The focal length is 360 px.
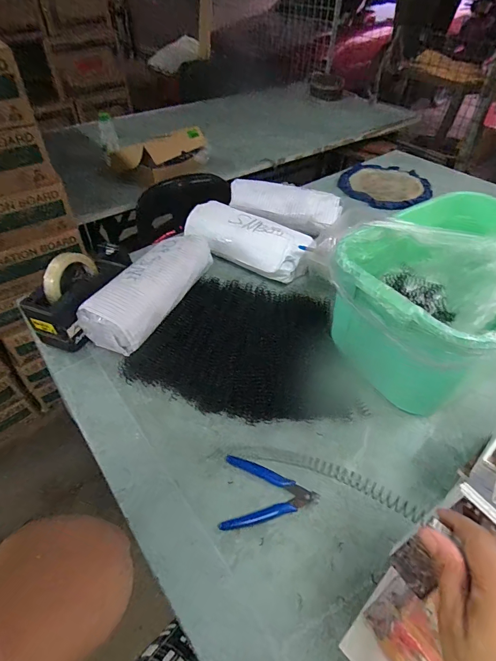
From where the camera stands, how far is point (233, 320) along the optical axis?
0.617 metres

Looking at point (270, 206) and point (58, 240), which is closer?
point (270, 206)

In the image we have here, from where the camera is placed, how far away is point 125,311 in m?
0.571

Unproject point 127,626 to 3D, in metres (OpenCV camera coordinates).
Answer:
(-0.172, 0.423, 0.516)

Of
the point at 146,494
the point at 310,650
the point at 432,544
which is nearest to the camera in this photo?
the point at 432,544

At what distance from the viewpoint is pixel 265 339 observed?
591 mm

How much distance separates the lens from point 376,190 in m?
1.048

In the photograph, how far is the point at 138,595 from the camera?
1.753ft

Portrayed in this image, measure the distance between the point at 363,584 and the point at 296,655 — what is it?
9.6cm

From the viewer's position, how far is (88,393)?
56.9 centimetres

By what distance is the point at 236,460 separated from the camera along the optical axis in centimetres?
47.7

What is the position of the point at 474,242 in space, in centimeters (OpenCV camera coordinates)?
(33.4, -12.9, 53.2)

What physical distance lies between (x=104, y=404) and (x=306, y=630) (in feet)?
1.272

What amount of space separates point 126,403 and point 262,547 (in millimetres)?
284

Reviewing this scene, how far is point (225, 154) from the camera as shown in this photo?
1532mm

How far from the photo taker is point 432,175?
1.099 metres

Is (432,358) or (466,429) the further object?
(466,429)

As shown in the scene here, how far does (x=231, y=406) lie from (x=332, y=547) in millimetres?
220

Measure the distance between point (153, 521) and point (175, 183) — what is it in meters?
1.161

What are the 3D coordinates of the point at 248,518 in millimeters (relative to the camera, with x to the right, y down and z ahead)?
(0, 225, 431)

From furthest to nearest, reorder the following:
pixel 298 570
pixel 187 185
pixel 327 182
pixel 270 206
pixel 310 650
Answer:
pixel 187 185, pixel 327 182, pixel 270 206, pixel 298 570, pixel 310 650

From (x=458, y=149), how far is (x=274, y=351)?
2154mm

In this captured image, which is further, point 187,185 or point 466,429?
point 187,185
